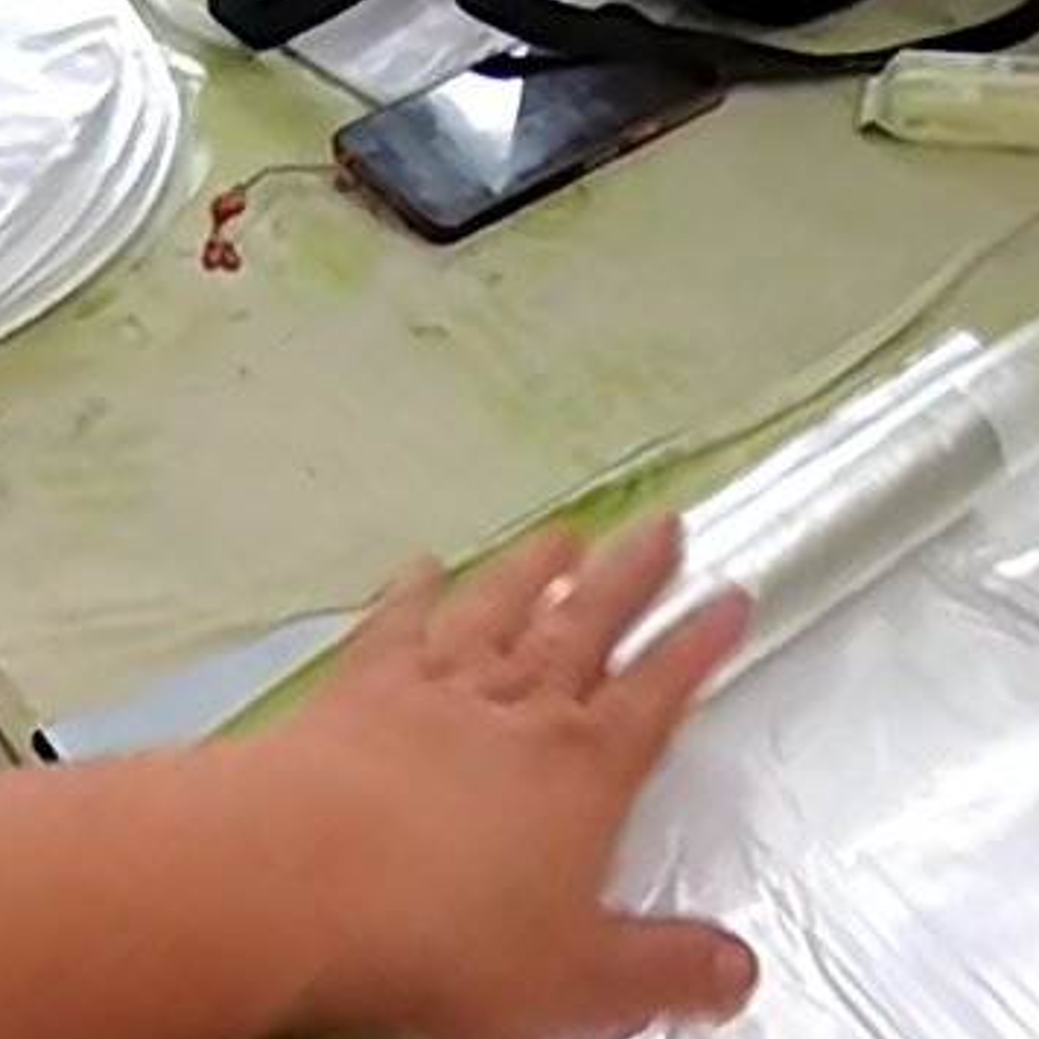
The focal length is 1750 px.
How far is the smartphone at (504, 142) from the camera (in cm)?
74.4
